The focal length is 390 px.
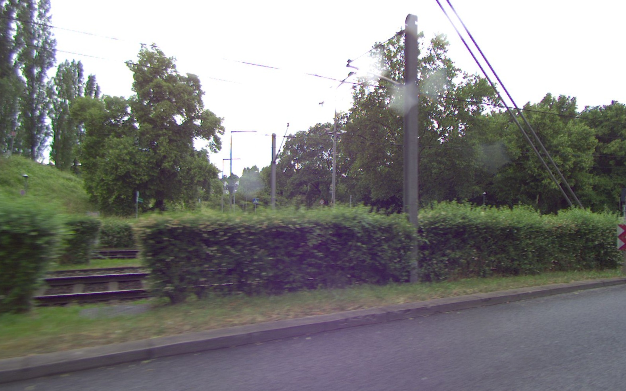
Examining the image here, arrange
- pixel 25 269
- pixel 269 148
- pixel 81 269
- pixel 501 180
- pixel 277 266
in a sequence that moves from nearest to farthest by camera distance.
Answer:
pixel 25 269, pixel 277 266, pixel 81 269, pixel 269 148, pixel 501 180

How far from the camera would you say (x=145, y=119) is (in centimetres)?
3480

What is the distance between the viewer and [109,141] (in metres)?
31.3

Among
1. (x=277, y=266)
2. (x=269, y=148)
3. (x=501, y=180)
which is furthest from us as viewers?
(x=501, y=180)

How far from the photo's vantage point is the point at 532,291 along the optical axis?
707 centimetres

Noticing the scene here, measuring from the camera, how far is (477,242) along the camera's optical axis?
8.89 meters

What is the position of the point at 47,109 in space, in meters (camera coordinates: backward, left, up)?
(-47.87, 32.52, 10.15)

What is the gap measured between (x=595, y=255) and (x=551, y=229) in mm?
1833

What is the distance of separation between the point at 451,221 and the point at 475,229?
79 centimetres

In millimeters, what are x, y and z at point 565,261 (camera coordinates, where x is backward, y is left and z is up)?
(-10174, -6542, -1652)

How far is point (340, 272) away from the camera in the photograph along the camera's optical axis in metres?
7.19

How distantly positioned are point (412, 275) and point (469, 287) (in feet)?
4.32

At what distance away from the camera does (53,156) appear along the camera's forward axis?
49853 millimetres

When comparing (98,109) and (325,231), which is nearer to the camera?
(325,231)

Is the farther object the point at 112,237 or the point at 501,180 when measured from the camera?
the point at 501,180

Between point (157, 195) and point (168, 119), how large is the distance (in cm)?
674

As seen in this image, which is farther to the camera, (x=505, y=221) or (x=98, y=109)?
(x=98, y=109)

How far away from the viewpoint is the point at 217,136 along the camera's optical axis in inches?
1456

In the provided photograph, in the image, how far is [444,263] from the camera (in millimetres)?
8258

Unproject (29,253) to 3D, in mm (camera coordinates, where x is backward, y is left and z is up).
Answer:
(-4981, 3663, -719)

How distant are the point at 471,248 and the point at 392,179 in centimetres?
2875

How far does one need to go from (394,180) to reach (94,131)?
27.7 m

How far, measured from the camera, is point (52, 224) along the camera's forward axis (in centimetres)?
511
